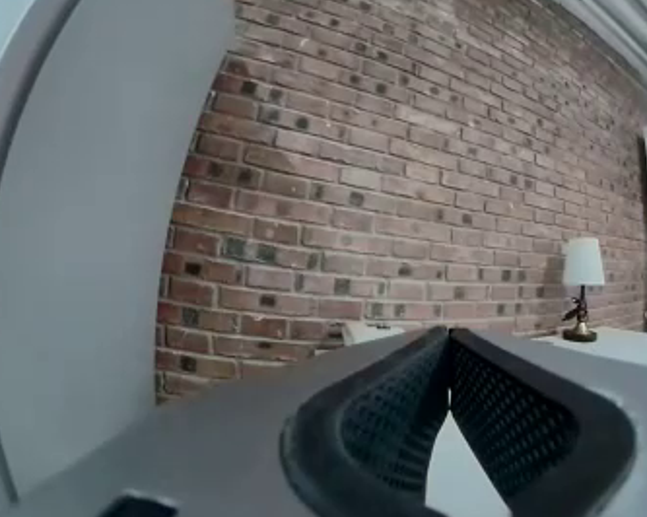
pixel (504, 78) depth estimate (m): 0.816
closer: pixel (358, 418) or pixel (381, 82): pixel (358, 418)
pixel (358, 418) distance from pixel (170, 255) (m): 0.761
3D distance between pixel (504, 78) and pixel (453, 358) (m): 1.179
